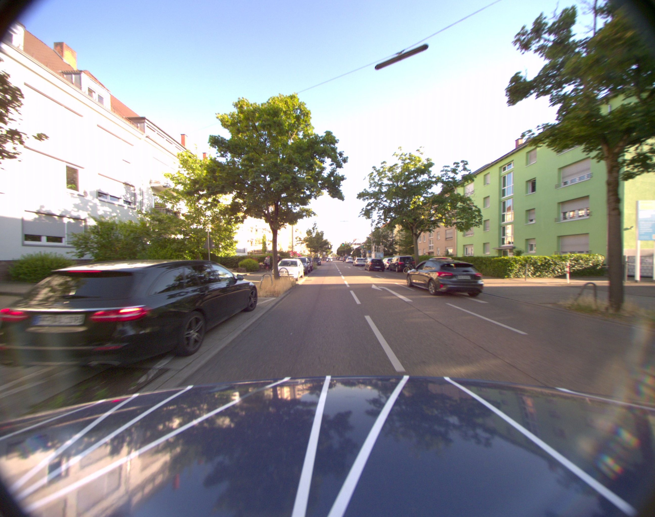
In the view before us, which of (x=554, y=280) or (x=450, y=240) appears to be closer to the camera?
(x=554, y=280)

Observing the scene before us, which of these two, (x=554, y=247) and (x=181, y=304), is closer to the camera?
(x=181, y=304)

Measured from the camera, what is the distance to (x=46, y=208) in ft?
38.0

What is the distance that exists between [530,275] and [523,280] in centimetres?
157

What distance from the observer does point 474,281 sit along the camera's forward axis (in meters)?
7.72

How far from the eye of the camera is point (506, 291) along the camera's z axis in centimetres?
1029

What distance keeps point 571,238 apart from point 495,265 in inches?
321

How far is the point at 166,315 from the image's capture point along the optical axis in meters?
3.08

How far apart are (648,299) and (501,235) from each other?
19.4 m

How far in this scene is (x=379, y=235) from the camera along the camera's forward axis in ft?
189

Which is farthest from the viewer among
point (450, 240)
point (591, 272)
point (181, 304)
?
point (450, 240)

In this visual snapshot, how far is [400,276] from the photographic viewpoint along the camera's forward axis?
64.1 ft

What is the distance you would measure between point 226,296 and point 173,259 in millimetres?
12452

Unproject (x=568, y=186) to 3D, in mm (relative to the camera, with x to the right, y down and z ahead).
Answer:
(18552, -5809, 17825)

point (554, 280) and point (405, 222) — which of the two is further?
point (405, 222)

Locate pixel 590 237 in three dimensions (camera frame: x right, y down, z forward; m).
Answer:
(18.54, -1.63, 16.30)

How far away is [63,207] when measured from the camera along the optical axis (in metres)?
12.4

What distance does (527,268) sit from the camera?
578 inches

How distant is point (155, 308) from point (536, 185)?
92.6ft

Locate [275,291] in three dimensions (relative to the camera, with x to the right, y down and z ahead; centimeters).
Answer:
(-235, 132, 1009)

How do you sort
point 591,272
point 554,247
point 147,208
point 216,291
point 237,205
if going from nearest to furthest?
point 216,291 < point 237,205 < point 591,272 < point 147,208 < point 554,247

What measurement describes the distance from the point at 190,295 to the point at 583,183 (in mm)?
25261

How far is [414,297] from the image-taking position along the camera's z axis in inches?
349
